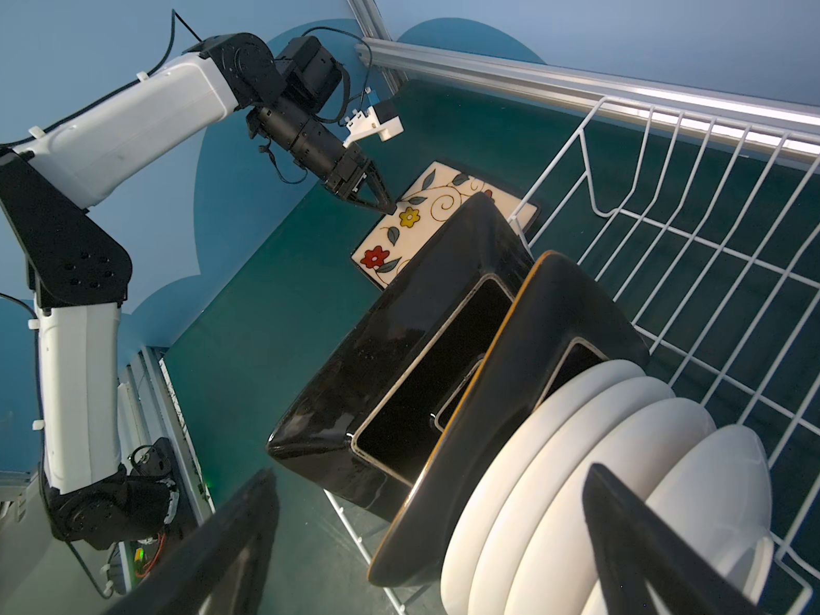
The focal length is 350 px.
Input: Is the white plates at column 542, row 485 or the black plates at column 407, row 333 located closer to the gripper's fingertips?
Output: white plates
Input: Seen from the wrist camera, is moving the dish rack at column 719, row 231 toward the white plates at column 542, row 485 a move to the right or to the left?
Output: left
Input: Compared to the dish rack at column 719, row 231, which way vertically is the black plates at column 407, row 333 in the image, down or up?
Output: down
